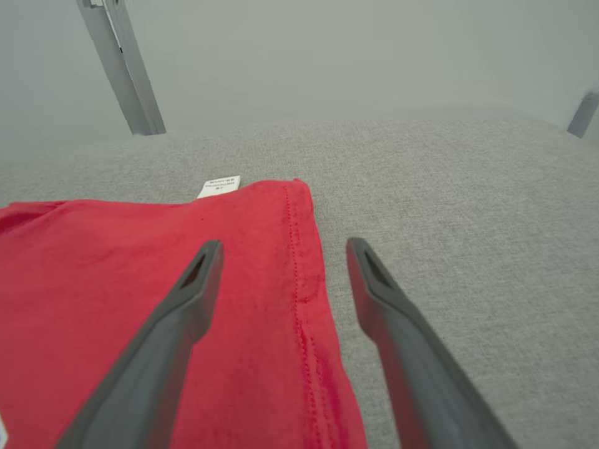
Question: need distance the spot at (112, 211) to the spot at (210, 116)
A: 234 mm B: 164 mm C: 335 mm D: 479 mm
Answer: D: 479 mm

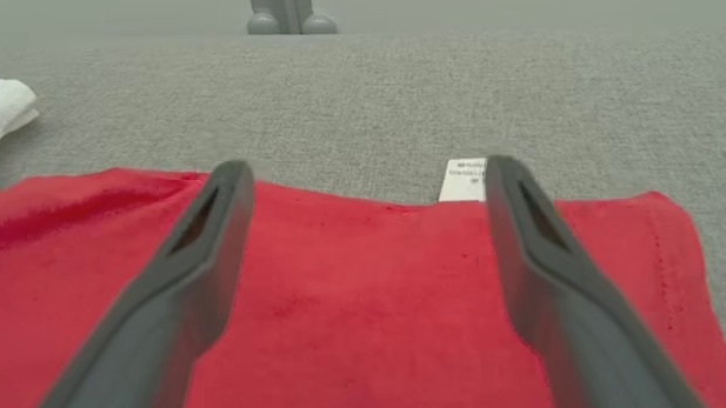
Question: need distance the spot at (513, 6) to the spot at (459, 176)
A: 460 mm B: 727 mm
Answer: A: 460 mm

